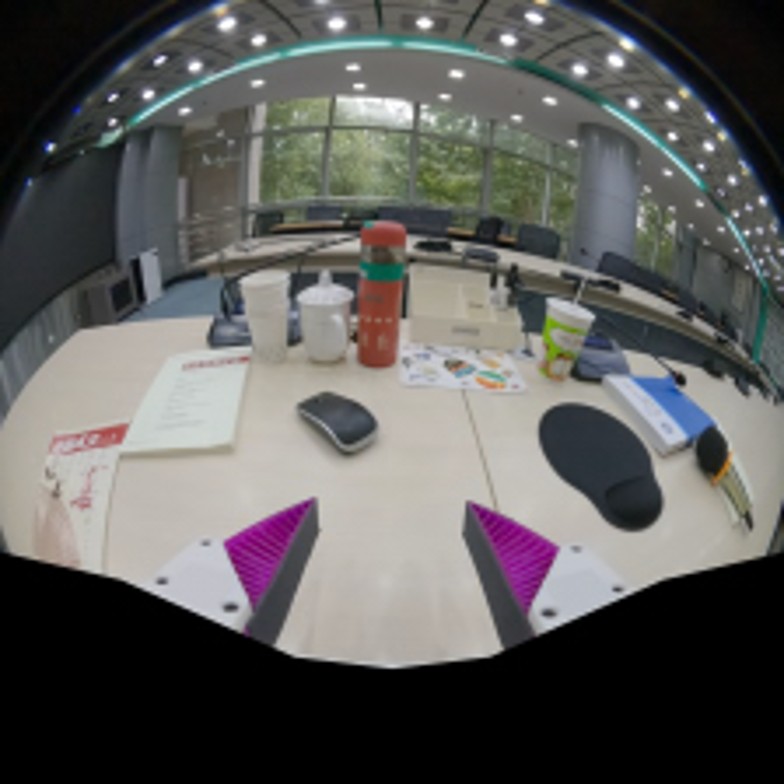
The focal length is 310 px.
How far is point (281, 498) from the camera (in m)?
0.27
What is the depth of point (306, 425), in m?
0.37
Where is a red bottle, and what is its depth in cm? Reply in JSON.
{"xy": [383, 267], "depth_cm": 40.0}
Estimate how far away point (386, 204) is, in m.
4.51
